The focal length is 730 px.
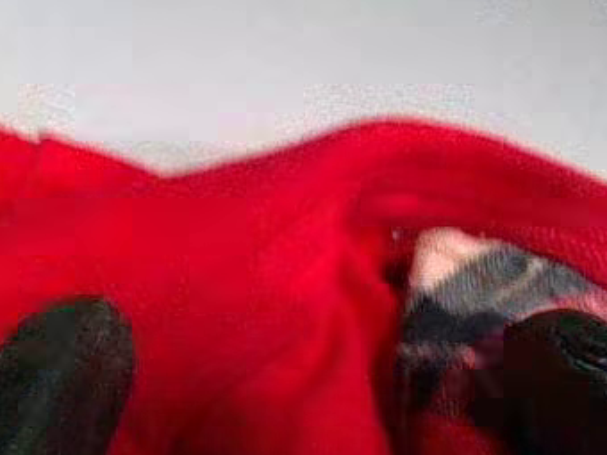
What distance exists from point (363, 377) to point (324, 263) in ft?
0.064

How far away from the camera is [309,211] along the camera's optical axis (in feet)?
0.383

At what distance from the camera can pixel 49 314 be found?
86mm

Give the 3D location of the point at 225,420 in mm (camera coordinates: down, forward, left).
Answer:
(26, 97, 11)

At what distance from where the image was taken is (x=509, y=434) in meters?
0.096

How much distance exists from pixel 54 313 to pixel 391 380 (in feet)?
0.168

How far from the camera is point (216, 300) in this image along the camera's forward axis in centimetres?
10.6

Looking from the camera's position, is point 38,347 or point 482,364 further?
point 482,364

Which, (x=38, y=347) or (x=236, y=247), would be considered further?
(x=236, y=247)

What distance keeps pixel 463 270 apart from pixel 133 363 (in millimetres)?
61

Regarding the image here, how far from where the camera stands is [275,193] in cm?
11.5

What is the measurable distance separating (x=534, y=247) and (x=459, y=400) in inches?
1.61

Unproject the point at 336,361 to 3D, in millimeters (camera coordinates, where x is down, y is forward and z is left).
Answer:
(20, 108, -5)

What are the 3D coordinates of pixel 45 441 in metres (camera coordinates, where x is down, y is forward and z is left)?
(0.020, 0.065, 0.024)

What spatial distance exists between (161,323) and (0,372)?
31 mm

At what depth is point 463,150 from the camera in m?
0.138

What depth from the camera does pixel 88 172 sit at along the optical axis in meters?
0.131

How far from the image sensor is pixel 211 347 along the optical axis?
10.2 centimetres

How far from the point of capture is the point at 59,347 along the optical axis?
78 mm
